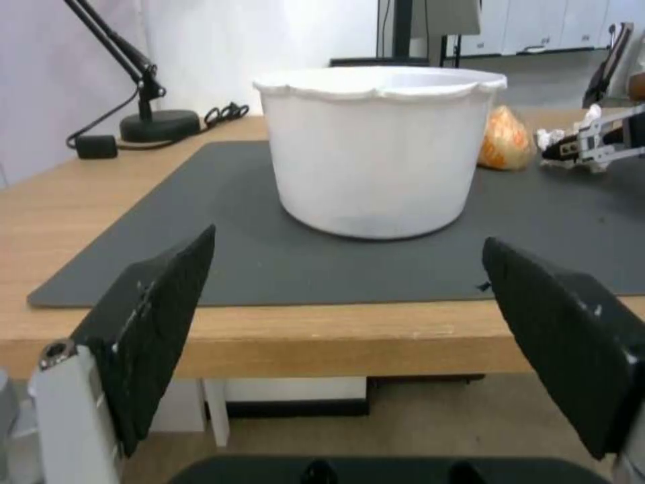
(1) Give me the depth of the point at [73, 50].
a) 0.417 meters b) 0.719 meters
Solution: b
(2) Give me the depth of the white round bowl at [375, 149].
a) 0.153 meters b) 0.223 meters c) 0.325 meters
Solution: b
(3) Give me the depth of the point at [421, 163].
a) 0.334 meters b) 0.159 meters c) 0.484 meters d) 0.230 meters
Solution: d
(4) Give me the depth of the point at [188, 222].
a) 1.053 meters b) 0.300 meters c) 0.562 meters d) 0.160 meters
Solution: b
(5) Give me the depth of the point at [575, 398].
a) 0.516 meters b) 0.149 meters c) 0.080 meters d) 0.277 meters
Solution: c
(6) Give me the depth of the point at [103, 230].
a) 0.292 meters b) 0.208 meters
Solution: a
